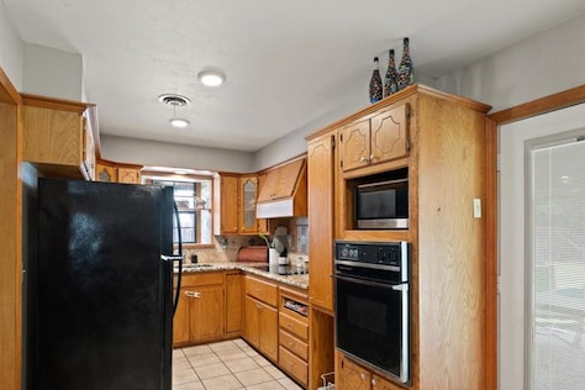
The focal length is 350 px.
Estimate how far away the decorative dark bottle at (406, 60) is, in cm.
208.8
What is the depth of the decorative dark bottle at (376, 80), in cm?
227.3
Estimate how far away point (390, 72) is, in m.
2.164
